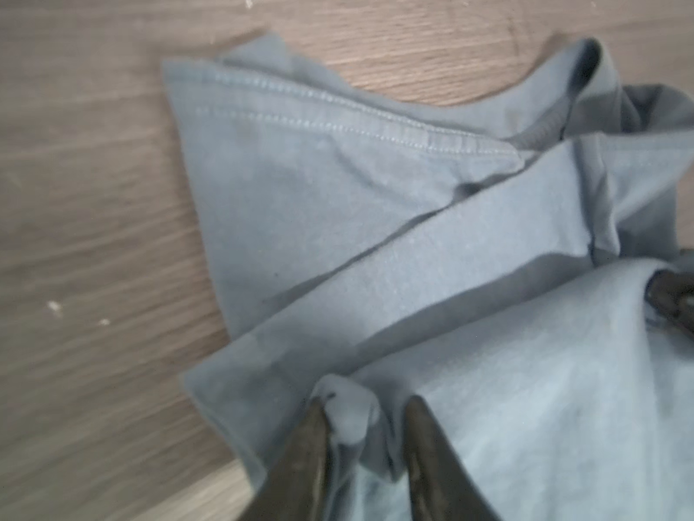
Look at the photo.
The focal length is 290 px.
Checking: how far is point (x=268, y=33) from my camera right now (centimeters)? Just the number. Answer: 10.1
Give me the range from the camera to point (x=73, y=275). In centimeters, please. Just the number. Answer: 8.9
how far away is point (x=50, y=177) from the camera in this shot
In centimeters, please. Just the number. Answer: 8.7
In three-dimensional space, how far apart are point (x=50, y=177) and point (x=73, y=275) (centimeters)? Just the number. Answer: 2.6
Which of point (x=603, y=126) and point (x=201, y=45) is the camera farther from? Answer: point (x=603, y=126)
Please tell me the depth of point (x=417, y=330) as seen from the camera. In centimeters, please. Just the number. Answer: 11.1
